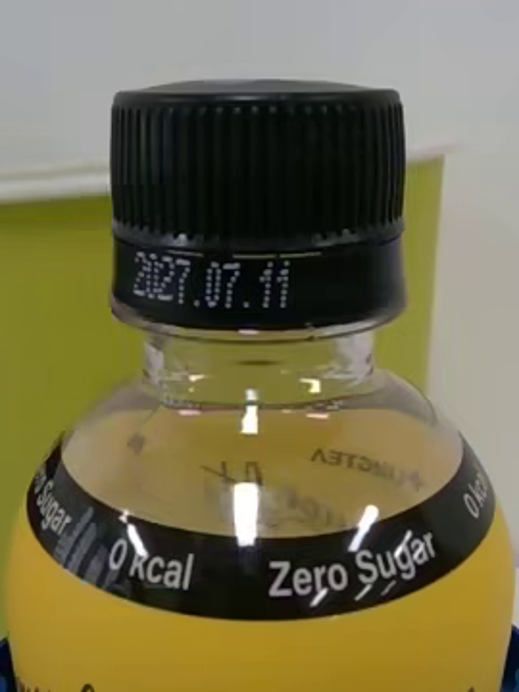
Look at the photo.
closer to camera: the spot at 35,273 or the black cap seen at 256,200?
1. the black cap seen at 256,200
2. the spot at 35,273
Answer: 1
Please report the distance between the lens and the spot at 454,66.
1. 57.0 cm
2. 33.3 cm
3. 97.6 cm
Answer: 2
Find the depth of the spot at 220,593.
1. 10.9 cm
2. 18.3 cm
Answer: 1
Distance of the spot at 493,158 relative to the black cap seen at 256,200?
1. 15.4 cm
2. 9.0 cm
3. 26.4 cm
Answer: 3
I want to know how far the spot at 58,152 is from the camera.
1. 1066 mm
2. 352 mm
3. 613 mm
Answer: 2
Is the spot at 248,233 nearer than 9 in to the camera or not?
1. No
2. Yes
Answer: 2
